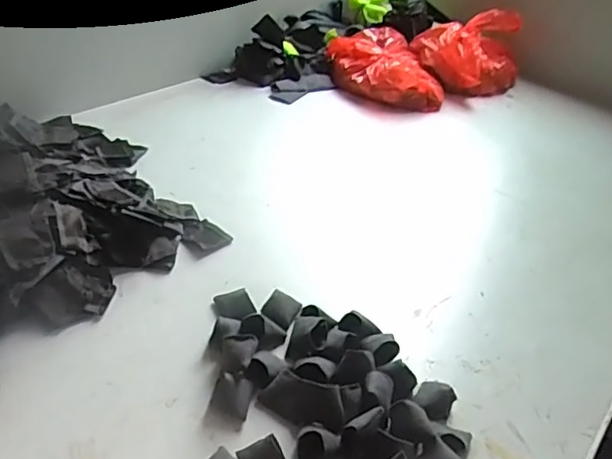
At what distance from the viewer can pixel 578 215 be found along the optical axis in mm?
816

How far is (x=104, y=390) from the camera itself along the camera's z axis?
513mm

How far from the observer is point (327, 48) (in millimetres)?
1192

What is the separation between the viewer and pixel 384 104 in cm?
107.1

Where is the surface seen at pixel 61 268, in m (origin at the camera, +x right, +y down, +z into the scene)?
(-0.251, 0.040, 0.578)

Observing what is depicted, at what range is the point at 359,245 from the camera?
718 mm

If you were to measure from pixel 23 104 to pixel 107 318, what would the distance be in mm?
516

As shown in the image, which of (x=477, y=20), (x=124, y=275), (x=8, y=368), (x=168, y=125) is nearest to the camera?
(x=8, y=368)

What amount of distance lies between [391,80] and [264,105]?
0.247 meters

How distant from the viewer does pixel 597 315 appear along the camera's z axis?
65.5 centimetres

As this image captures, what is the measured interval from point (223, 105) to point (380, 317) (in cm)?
54.6

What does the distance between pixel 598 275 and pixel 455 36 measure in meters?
0.617

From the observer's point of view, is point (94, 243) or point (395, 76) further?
point (395, 76)

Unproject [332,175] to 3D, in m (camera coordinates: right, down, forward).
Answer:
(0.042, -0.084, 0.870)

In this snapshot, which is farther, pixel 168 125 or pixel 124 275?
pixel 168 125

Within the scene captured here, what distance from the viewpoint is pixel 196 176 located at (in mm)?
827

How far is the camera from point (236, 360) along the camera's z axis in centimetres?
51.4

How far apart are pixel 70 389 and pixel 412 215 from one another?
48.3 cm

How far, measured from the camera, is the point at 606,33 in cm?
123.2

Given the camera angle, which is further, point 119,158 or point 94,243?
point 119,158

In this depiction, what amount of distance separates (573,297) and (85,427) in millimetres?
553

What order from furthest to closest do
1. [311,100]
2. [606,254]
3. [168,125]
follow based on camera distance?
1. [311,100]
2. [168,125]
3. [606,254]

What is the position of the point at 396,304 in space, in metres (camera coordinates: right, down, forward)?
(0.102, 0.086, 0.640)
